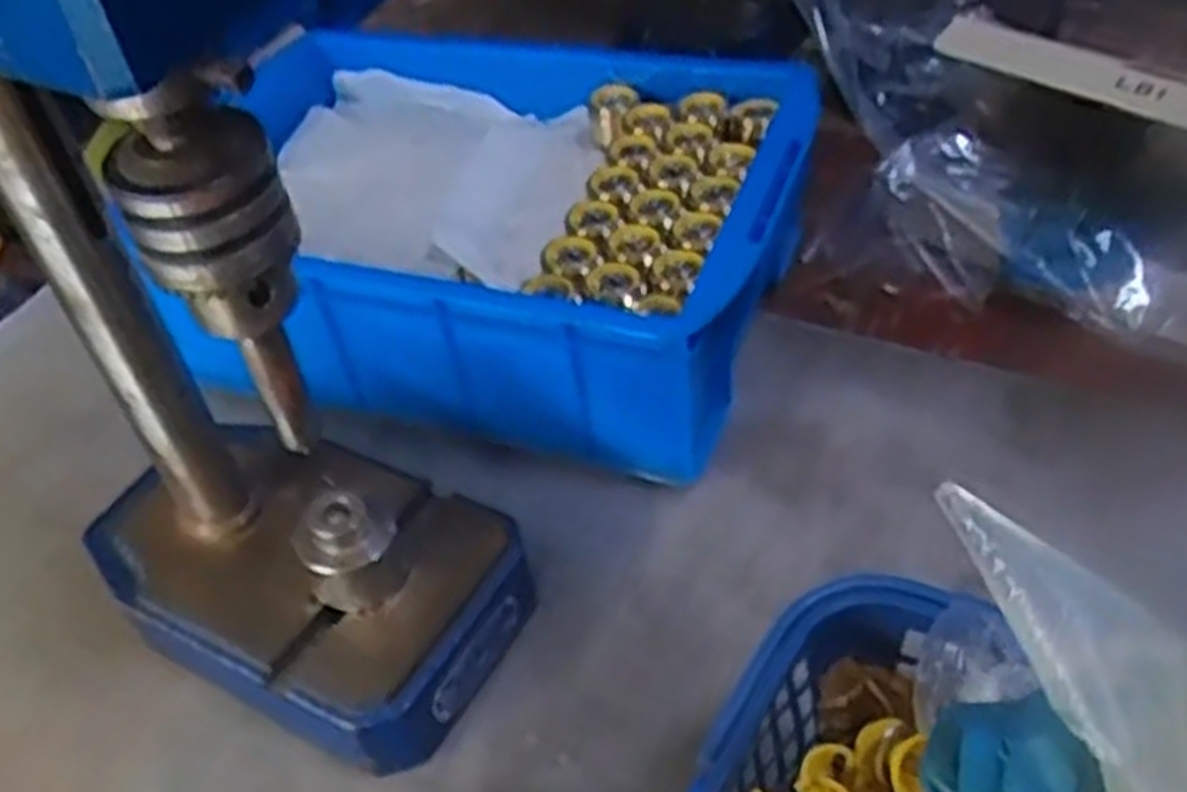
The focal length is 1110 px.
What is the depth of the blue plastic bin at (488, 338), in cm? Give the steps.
Opposite edges: (239, 101), (821, 101)
Physical size ≈ 34.0 cm
Apparent size = 821 − 239 = 582 px
Distance from the camera = focal length × physical size / apparent size = 1110 × 34.0 / 582 = 64.8 cm
